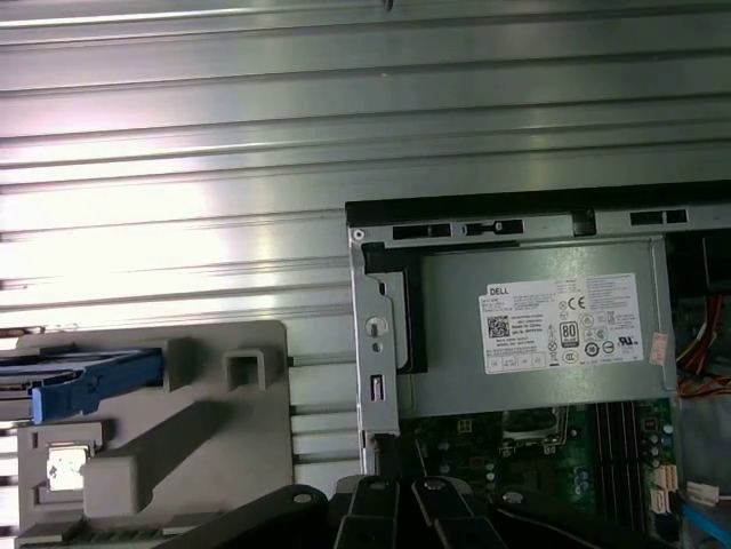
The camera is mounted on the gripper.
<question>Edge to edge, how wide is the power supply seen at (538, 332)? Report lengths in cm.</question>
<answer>approximately 7.7 cm</answer>
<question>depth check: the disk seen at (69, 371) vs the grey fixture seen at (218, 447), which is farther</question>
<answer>the grey fixture</answer>
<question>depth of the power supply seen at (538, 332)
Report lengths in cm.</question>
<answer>approximately 21.6 cm</answer>
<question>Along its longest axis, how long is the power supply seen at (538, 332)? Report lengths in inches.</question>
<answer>approximately 4.7 in</answer>
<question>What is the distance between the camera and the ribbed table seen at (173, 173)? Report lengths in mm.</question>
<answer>approximately 375 mm</answer>
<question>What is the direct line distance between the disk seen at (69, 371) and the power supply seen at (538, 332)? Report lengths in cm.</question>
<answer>approximately 24.2 cm</answer>
